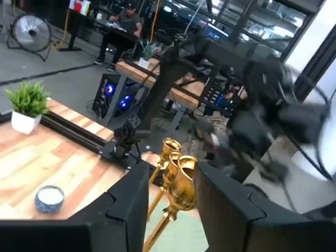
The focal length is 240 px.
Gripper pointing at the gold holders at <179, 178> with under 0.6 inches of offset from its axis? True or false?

false

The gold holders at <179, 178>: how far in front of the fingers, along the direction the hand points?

Around 4.4 centimeters to go.

